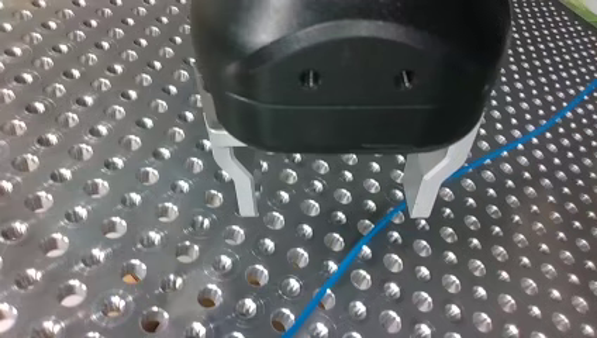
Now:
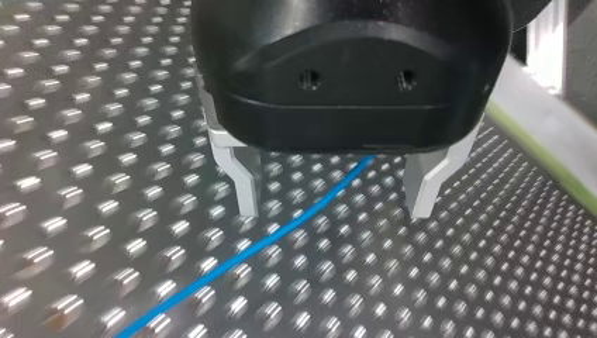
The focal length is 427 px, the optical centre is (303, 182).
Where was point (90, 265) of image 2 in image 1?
[375, 164]
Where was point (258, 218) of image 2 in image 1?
[472, 151]
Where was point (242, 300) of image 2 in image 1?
[470, 201]
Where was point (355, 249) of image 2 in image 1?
[551, 183]
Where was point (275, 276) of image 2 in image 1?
[490, 190]
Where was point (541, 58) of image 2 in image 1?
out of view
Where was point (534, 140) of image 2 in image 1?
out of view
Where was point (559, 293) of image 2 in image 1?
out of view
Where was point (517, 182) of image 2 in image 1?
out of view
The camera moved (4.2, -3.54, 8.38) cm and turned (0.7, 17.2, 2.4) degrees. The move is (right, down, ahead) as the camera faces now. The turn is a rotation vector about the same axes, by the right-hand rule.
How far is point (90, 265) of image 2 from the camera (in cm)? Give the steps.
In image 1: (375, 164)
Lens distortion: small
With the camera's turn undone = (375, 164) rotated by (-0.7, -17.2, -2.4) degrees = (245, 169)
Parallax in x = 245 - 90 = 155 px
Pixels from centre = 245 - 303 = -58 px
Depth = (focal length · move right - pixels from centre · move ahead) / parallax = (427 · 4.2 - (-58) · 8.38) / 155 = (1793.4 - (-486.04)) / 155 = 2279.44 / 155 = 14.7 cm
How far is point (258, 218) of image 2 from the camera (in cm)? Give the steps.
In image 1: (472, 151)
Lens distortion: small
With the camera's turn undone = (472, 151) rotated by (-0.7, -17.2, -2.4) degrees = (335, 154)
Parallax in x = 335 - 258 = 77 px
Pixels from centre = 335 - 303 = 32 px
Depth = (focal length · move right - pixels from centre · move ahead) / parallax = (427 · 4.2 - 32 · 8.38) / 77 = (1793.4 - 268.16) / 77 = 1525.24 / 77 = 19.8 cm
